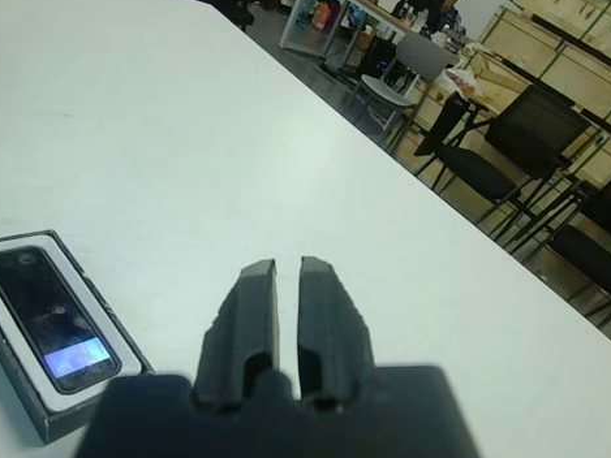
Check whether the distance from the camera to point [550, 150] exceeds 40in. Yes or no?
yes

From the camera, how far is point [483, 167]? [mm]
Close to 2206mm.

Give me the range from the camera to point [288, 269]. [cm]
I'd estimate 30.8cm.

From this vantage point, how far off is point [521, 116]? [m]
Roughly 2.331m.

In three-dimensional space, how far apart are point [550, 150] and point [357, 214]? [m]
About 2.157m apart.

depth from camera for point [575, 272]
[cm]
214.7cm.

